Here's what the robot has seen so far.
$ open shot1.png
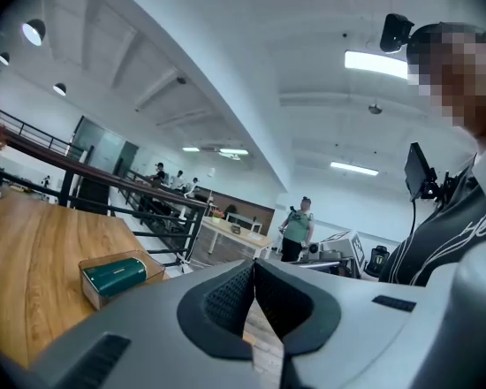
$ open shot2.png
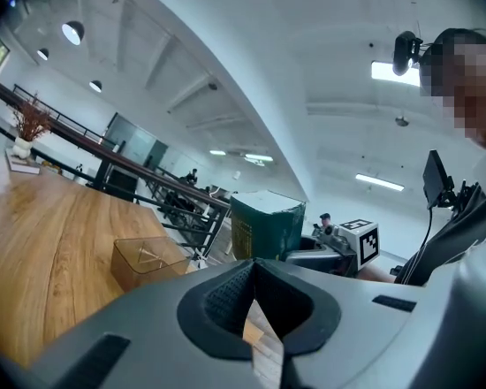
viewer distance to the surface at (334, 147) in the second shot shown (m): 3.35
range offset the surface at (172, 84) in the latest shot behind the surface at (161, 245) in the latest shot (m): 3.19
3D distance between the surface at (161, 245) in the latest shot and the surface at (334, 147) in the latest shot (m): 4.50
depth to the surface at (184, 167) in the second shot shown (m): 7.14
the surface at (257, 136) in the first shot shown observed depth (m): 2.31
